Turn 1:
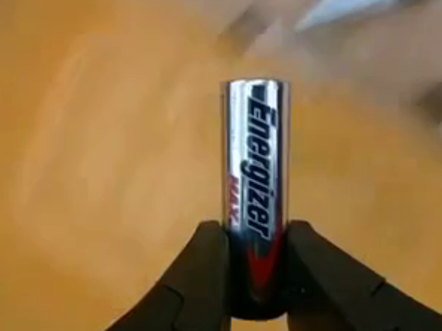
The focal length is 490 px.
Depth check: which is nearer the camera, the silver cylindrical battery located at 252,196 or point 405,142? the silver cylindrical battery located at 252,196
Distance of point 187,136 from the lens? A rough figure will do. roughly 212 mm
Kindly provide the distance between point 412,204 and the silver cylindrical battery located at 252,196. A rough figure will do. roughly 140 mm
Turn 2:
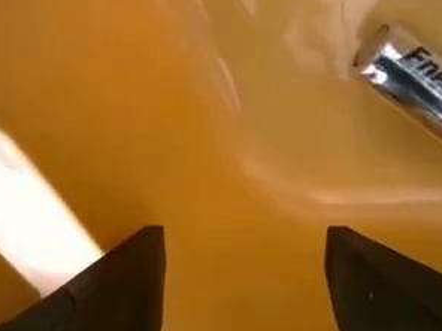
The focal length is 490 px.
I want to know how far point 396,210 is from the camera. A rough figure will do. roughly 145 mm
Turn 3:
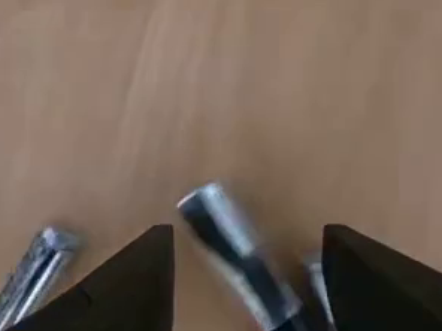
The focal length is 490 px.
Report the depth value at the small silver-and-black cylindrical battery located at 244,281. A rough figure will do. roughly 110 mm
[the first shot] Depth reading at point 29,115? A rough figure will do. roughly 219 mm
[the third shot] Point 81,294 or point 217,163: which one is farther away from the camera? point 217,163
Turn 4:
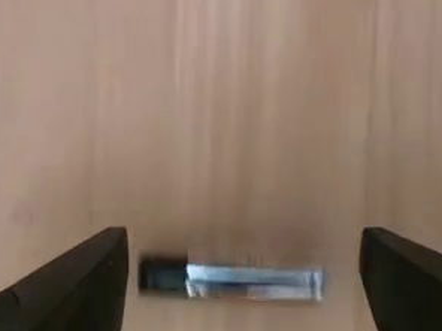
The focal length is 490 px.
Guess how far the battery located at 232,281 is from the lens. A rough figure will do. roughly 119 mm
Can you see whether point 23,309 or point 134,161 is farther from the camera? point 134,161
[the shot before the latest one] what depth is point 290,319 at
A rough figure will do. roughly 110 mm
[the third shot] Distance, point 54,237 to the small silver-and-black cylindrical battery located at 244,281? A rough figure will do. roughly 44 mm
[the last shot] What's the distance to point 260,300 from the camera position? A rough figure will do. roughly 120 mm
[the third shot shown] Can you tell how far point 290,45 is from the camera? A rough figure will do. roughly 119 mm
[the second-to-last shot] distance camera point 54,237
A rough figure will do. roughly 108 mm
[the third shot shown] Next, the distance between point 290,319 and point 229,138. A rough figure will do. roughly 45 mm
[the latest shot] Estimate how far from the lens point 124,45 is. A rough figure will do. roughly 115 mm
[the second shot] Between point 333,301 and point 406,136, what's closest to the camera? point 333,301
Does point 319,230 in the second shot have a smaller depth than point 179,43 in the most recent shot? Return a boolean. false
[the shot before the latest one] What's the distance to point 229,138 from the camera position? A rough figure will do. roughly 118 mm
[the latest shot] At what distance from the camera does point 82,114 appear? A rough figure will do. roughly 116 mm
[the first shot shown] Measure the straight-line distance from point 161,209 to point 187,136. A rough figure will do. roughly 36 mm
